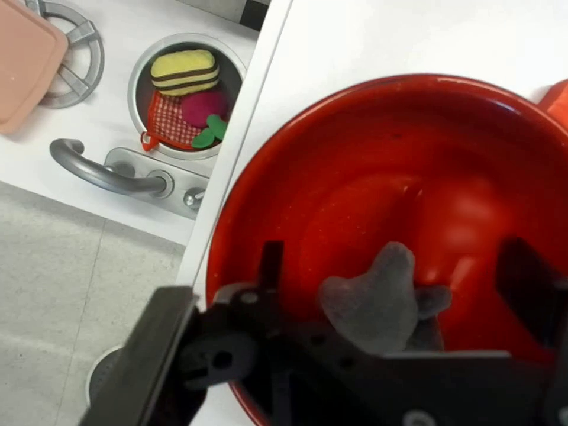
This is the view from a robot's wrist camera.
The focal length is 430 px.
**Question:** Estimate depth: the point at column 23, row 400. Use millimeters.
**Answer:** 1151

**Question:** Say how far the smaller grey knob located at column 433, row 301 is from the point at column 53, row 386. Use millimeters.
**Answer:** 1232

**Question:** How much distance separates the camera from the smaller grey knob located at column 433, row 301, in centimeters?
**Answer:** 17.1

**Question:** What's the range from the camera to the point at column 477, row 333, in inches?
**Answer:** 7.5

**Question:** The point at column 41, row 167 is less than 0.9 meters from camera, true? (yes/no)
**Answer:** yes

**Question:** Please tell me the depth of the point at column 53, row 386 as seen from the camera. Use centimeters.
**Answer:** 114.4

